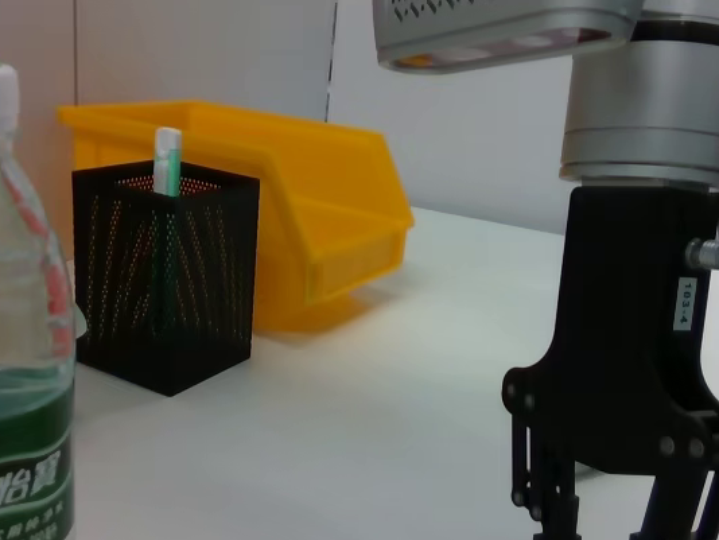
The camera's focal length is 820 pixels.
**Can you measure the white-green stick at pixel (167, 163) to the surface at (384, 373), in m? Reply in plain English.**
Straight-line distance, the white-green stick at pixel (167, 163) to the surface at (384, 373): 0.176 m.

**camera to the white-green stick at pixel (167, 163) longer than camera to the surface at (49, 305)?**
yes

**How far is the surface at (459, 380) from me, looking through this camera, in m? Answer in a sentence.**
The surface at (459, 380) appears at a camera distance of 0.494 m.

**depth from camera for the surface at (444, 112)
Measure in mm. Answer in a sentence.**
The distance from the camera to the surface at (444, 112) is 921 mm.

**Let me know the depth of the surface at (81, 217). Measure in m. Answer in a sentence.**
Seen from the camera, the surface at (81, 217) lies at a depth of 0.432 m.

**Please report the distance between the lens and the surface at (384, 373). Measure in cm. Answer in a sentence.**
From the viewpoint of this photo, the surface at (384, 373) is 49.2 cm away.

